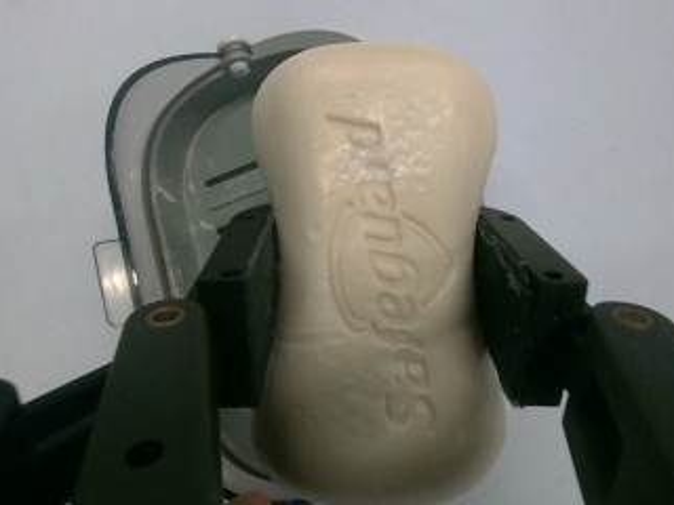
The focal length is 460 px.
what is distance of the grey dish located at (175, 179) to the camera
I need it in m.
0.140m
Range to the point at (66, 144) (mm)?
169mm
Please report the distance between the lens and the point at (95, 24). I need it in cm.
17.7cm
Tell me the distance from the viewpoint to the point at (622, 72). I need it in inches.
7.2in
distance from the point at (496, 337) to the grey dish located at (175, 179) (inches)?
4.1in
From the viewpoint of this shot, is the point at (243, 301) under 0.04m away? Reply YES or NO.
NO
